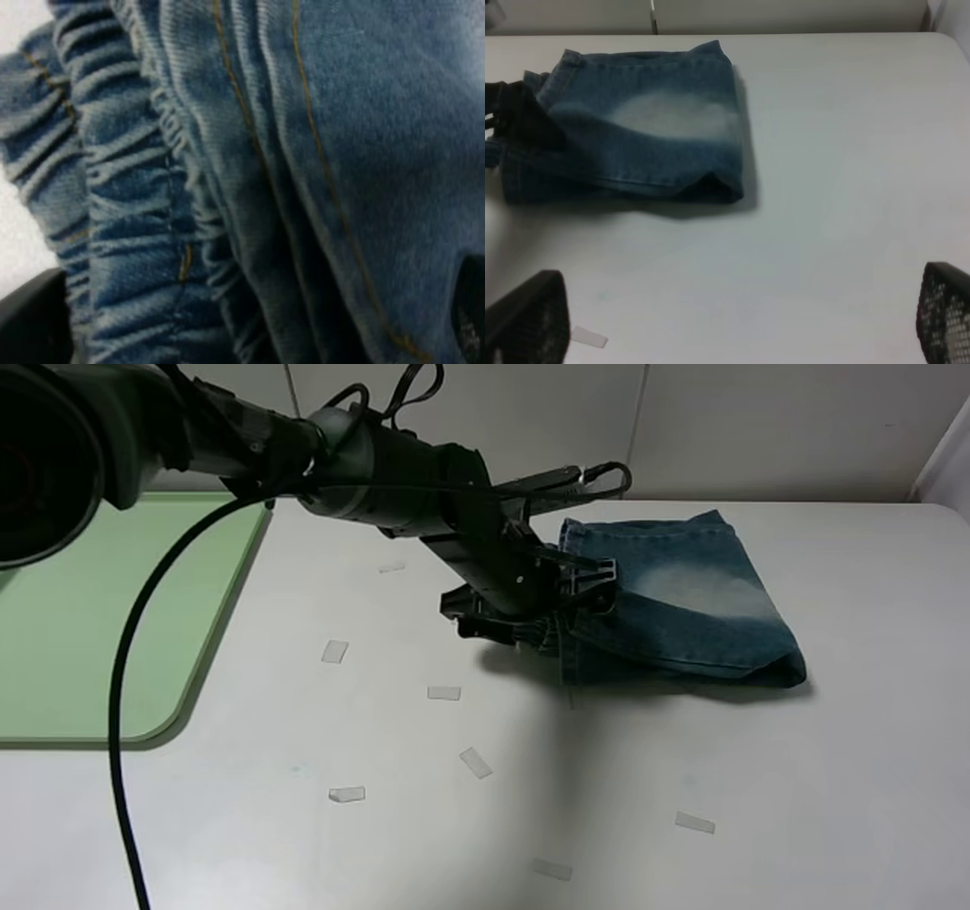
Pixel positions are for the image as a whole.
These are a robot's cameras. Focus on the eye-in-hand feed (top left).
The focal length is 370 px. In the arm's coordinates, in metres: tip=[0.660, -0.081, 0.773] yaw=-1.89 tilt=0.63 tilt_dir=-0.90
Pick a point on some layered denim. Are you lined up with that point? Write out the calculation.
Layered denim: pixel (250, 151)
Where the gripper would land if lowered straight down: (264, 299)
Offset right in the picture ~ -0.010 m
Offset up in the picture ~ 0.038 m
Picture right, in the arm's axes = (cos(yaw), sin(yaw)) = (cos(-1.89), sin(-1.89)) = (-0.314, -0.949)
Picture up, in the arm's axes = (-sin(yaw), cos(yaw)) = (0.949, -0.314)
Move = offset right * picture right + offset up * picture up = -0.010 * (-0.314, -0.949) + 0.038 * (0.949, -0.314) = (0.039, -0.002) m
New position = tip + move = (0.660, -0.081) + (0.039, -0.002) = (0.699, -0.083) m
Length of the move = sqrt(0.039**2 + (-0.002)**2) = 0.039 m
Lined up (within 0.02 m)? 0.039 >= 0.02, so no
